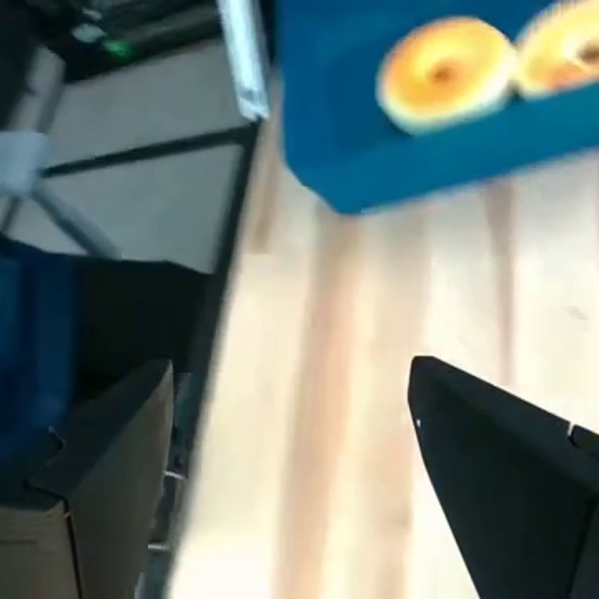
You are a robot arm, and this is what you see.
Laterally, the yellow donut at x=445, y=80 lies away from the gripper tips by one hundred nine millimetres right.
Straight-line range from the fingertips to the foam doughnut at x=589, y=40: three hundred eleven millimetres.
Viewed through the wrist-mounted camera, the yellow donut at x=445, y=80 is displaced vertically from the gripper's boresight by sixty-four millimetres up.
